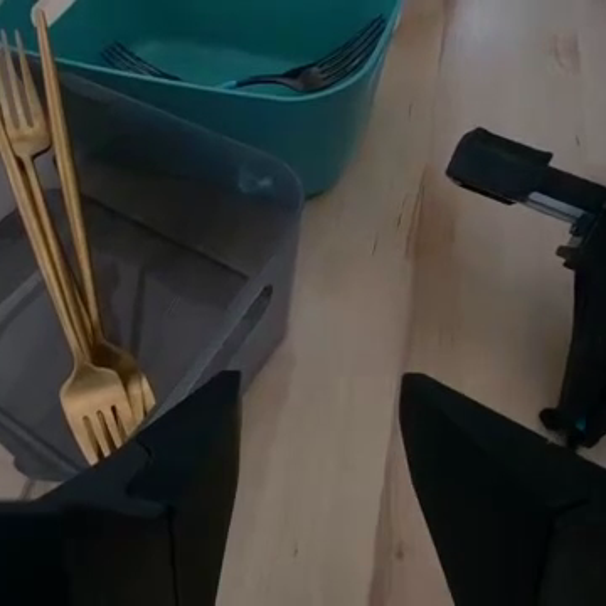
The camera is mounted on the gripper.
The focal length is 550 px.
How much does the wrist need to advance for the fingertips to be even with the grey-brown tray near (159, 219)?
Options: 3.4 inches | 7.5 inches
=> 7.5 inches
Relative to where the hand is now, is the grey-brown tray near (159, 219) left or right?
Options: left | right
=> left
